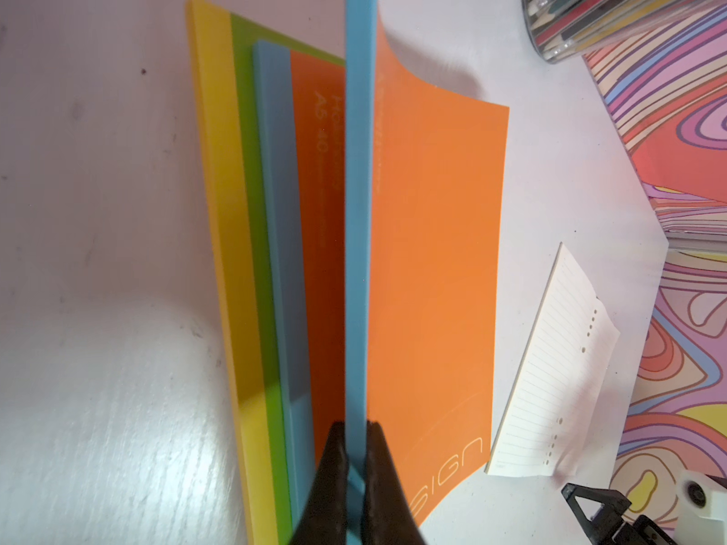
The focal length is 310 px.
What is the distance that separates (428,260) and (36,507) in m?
0.153

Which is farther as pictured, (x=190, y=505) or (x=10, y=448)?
(x=190, y=505)

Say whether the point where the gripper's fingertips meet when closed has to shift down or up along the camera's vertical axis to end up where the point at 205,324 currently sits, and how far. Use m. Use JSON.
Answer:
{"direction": "up", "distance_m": 0.032}

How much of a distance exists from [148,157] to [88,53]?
0.087 feet

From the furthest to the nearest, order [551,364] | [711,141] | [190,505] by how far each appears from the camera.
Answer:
1. [711,141]
2. [551,364]
3. [190,505]

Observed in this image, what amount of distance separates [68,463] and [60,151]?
0.085 m

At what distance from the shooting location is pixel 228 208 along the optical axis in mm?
83

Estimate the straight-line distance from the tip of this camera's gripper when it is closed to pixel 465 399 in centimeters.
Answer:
11.3

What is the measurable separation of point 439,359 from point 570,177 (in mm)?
239

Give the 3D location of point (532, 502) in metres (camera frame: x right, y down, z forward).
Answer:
(0.197, 0.253, 0.368)

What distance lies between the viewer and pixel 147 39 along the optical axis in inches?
3.34

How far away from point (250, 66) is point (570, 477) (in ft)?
1.981

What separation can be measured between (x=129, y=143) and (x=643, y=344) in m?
0.886

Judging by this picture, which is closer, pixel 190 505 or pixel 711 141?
pixel 190 505

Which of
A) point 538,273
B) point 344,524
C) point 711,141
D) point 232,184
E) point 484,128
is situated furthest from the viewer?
point 711,141

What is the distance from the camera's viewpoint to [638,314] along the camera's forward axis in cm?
57.8

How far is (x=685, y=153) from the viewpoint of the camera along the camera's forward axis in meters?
0.430

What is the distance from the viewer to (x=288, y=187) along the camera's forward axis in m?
0.089

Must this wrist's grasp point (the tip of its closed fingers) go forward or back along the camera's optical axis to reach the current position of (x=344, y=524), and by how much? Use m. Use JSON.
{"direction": "back", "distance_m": 0.034}

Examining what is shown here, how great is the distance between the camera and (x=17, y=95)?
71 mm

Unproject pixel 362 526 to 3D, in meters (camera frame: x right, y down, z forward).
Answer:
(0.000, 0.060, 0.078)

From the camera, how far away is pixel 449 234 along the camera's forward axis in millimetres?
151

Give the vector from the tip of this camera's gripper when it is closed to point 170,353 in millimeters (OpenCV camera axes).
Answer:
(-62, -23, 6)

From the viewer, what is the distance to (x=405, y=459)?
0.148 m

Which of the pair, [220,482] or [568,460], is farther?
[568,460]

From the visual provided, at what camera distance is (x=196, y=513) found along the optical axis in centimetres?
11.6

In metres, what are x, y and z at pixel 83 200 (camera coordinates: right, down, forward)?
(-0.079, -0.019, 0.082)
